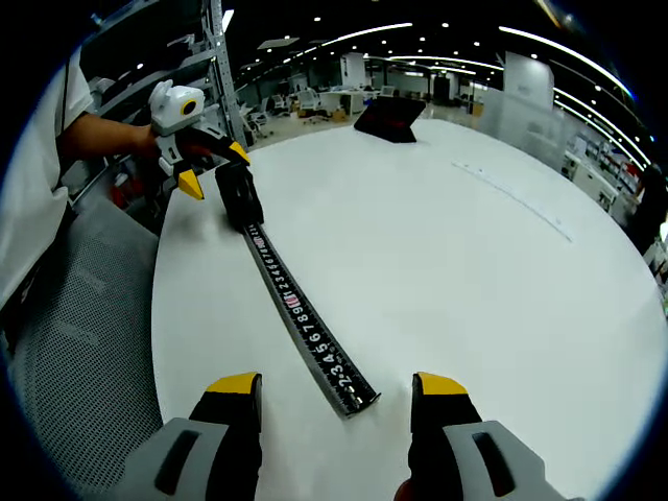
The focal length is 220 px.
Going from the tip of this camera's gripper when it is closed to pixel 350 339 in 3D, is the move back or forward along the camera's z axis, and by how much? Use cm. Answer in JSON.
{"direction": "forward", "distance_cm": 4.0}

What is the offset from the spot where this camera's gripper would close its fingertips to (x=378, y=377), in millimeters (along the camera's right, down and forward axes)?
(26, 20, 18)

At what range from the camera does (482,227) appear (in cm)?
24.1

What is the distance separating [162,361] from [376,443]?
204mm

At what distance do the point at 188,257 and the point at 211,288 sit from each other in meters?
0.08

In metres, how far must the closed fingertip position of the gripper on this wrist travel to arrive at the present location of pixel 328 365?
0.02

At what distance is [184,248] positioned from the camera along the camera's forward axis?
0.26 metres

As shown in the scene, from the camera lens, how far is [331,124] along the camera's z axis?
3.17 m

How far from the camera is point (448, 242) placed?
0.23 meters

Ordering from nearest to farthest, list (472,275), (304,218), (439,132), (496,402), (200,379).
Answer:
(496,402)
(200,379)
(472,275)
(304,218)
(439,132)

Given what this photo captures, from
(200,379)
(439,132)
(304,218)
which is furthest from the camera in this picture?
(439,132)

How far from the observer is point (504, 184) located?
0.32m

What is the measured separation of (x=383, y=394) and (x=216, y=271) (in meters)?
0.21

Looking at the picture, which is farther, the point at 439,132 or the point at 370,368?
the point at 439,132

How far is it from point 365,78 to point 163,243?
5.55 meters

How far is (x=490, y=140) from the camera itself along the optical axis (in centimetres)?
53.7

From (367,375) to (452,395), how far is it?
0.08m

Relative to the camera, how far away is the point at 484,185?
1.031 ft

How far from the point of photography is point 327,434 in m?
0.12

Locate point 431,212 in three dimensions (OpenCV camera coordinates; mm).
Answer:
(124, -69, 265)

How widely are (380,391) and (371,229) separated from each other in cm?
17.3

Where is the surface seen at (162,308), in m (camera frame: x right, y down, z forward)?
(-0.203, 0.050, 0.196)

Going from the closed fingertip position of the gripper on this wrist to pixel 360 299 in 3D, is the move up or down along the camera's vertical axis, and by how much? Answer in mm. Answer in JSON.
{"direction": "up", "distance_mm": 32}

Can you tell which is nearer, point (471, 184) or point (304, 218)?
point (304, 218)

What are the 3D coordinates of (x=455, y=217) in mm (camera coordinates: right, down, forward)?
(156, -62, 256)

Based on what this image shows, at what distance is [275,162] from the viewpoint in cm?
42.6

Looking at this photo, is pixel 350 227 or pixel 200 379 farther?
pixel 350 227
